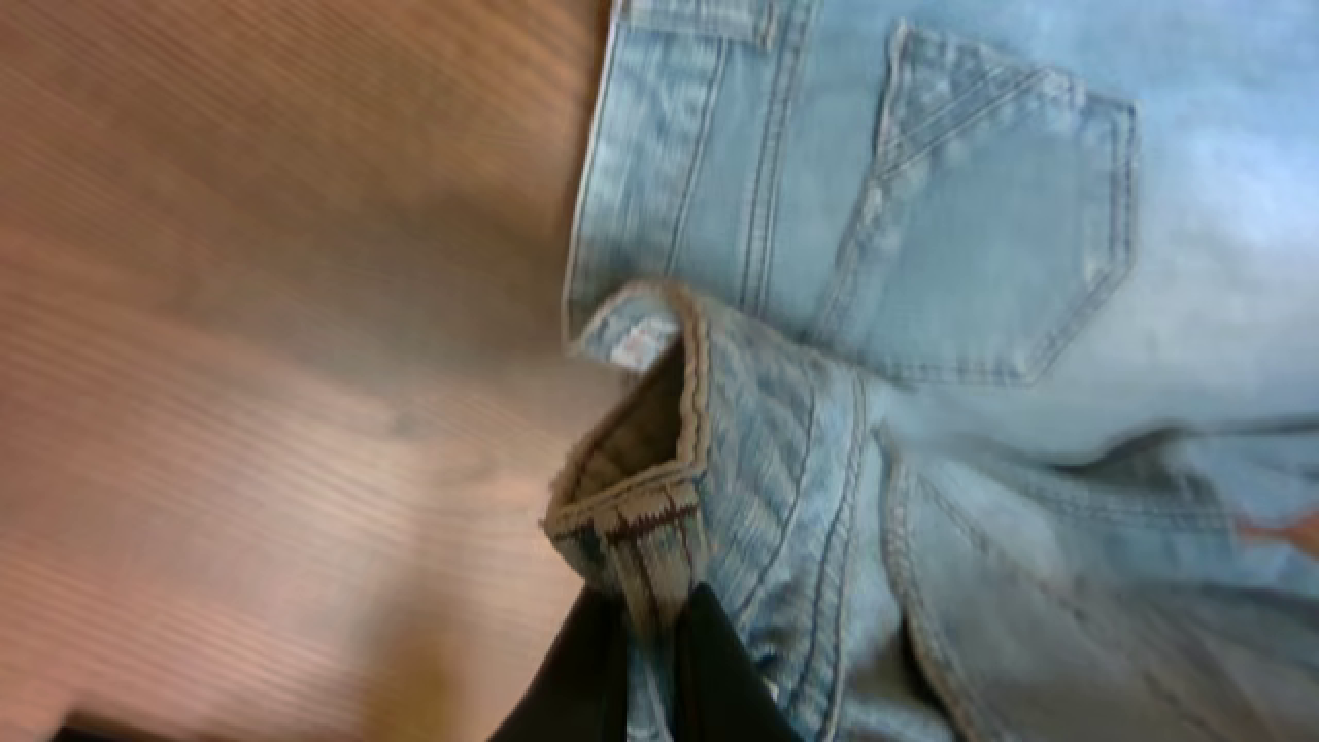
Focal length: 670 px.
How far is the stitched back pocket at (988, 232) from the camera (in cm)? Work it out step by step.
Actual size ≈ 12.8 cm
Endpoints: (947, 382), (1034, 66)
Apparent size = √((1034 - 947)² + (382 - 66)²) = 328 px
Depth = focal length · actual size / apparent size = 670 · 12.8 / 328 = 26.1 cm
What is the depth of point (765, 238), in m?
0.261
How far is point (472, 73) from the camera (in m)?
0.228
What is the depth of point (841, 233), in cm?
26.4
